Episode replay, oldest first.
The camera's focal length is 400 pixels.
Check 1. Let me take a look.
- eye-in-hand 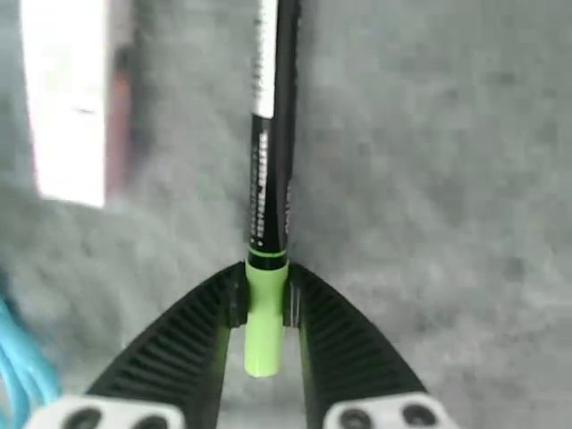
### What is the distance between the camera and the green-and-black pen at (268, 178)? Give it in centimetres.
10 cm

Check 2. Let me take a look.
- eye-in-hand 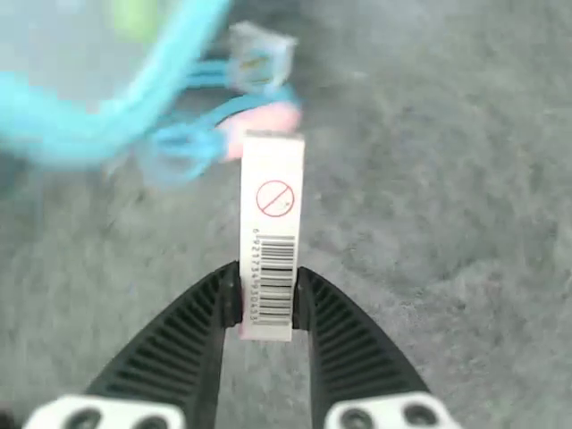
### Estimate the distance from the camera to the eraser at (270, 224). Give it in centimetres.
12 cm

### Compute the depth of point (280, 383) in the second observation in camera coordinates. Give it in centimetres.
23 cm

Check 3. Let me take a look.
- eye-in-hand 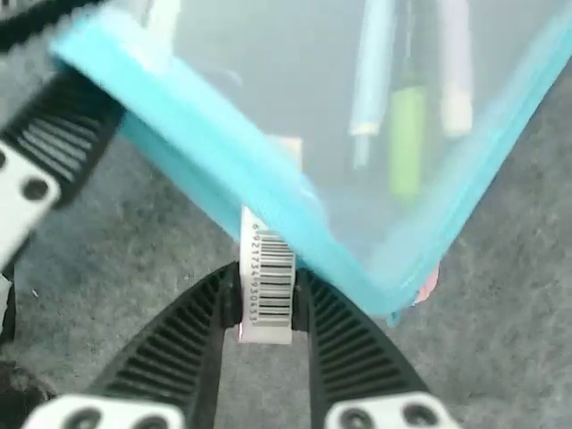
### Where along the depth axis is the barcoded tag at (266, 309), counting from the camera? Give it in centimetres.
13 cm

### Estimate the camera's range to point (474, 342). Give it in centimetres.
26 cm

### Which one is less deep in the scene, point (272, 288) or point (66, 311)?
Point (272, 288)

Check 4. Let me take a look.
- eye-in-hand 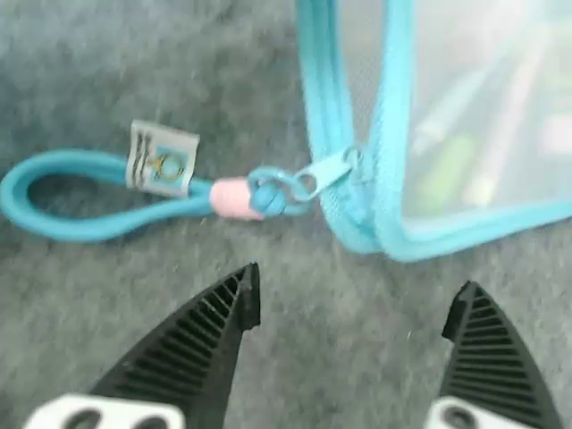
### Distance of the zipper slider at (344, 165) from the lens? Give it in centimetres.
18 cm

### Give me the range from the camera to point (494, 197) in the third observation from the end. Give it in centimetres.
21 cm

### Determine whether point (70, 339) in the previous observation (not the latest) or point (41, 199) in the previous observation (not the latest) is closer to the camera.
Point (41, 199) in the previous observation (not the latest)

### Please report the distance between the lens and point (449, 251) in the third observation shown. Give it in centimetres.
24 cm

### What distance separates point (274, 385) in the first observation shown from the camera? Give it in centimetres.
15 cm

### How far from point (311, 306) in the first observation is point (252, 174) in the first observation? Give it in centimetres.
4 cm

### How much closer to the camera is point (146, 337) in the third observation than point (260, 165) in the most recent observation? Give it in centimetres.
11 cm

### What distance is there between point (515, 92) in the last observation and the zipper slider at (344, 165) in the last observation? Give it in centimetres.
14 cm

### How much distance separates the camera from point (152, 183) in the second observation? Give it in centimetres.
21 cm

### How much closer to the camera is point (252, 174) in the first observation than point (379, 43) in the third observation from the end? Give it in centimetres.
9 cm

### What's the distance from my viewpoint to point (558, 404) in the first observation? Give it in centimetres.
15 cm

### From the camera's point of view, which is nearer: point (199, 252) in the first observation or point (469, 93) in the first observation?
Point (469, 93) in the first observation

